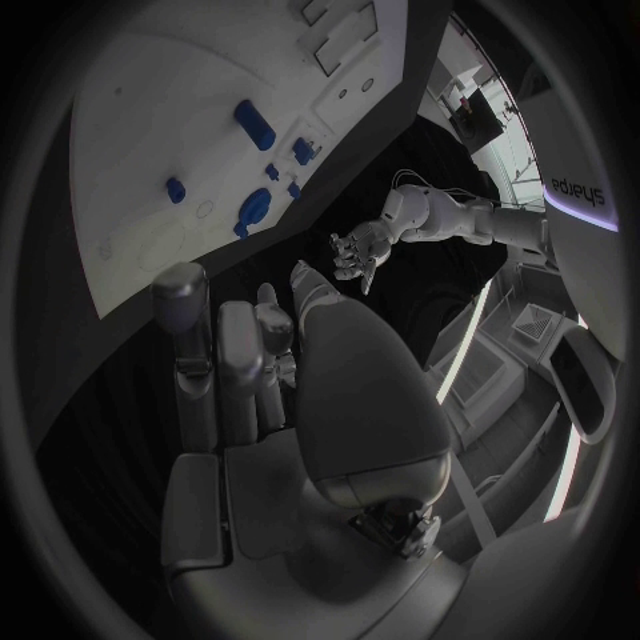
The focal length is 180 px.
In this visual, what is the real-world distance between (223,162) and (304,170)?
21.5 centimetres

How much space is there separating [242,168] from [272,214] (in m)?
0.19

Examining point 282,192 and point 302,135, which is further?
point 282,192

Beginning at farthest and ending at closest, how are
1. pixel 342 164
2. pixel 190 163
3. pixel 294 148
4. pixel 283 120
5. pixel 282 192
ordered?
pixel 342 164, pixel 282 192, pixel 294 148, pixel 283 120, pixel 190 163

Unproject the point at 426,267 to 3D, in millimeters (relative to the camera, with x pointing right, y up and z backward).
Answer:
(774, 287, -1088)

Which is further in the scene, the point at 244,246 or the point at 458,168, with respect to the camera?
the point at 458,168

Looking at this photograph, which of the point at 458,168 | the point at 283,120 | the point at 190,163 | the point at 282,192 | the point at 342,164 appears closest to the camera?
the point at 190,163

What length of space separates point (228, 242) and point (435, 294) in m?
1.32

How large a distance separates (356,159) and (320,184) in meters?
0.15

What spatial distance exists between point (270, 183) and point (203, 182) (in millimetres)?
145

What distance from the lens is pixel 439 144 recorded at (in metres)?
0.88

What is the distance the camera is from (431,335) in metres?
1.17

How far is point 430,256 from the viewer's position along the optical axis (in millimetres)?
1081

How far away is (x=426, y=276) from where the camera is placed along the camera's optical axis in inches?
43.16

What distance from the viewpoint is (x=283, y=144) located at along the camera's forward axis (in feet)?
0.61

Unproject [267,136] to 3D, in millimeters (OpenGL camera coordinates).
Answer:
(-33, 103, -100)

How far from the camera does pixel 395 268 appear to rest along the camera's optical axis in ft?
3.44

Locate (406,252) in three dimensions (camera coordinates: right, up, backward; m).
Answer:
(0.598, 0.346, -1.056)

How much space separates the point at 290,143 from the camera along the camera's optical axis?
0.619 feet

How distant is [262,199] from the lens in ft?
0.81

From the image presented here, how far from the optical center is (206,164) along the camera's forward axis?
11.5 cm

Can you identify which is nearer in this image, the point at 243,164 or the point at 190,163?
the point at 190,163

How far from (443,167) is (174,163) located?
1.47 m
